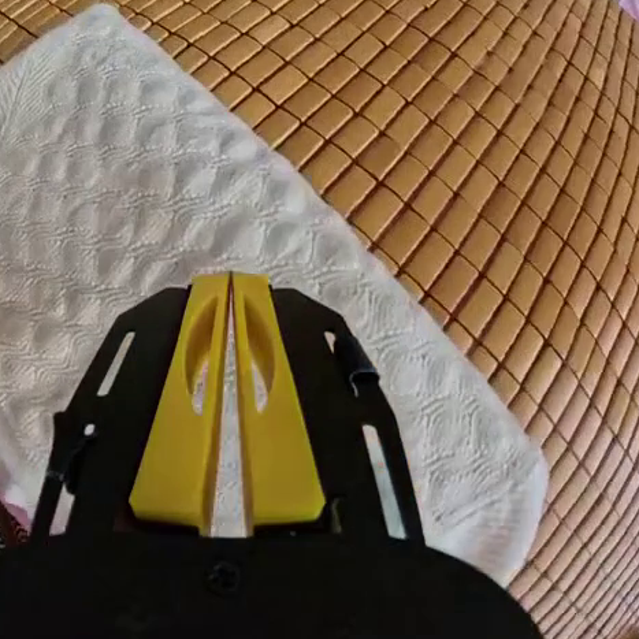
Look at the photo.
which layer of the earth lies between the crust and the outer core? the mantle
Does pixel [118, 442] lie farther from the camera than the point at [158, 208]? no
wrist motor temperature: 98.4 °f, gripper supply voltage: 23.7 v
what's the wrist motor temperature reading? 98.4 °f
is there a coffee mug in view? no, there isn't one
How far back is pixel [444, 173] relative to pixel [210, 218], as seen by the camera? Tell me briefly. Pixel [444, 173] is 44 mm farther back.
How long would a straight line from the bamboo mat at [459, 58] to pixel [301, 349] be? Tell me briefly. Best guess: 310 mm.
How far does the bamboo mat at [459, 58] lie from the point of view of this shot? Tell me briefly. Maybe 269 mm.
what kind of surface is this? it's a shiny brown mat made of lots of small rectangular pieces, like a bamboo tile mat.
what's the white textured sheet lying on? it's lying on a brown mat made of small rectangular tiles.
